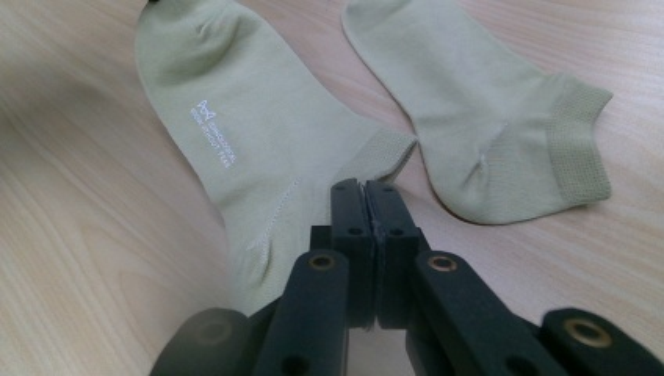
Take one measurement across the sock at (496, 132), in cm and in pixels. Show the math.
Physical size ≈ 15.3 cm
Opposite edges: (357, 51), (606, 196)
Apparent size = sqrt((606 - 357)^2 + (196 - 51)^2) = 288 px
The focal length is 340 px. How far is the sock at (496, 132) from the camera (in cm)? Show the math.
Distance from the camera = focal length * physical size / apparent size = 340 * 15.3 / 288 = 18.1 cm
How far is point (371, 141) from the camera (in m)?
0.156
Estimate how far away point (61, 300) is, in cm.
16.1
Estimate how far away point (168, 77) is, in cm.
19.4
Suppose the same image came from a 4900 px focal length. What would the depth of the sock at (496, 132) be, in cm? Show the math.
Distance from the camera = focal length * physical size / apparent size = 4900 * 15.3 / 288 = 260.3 cm
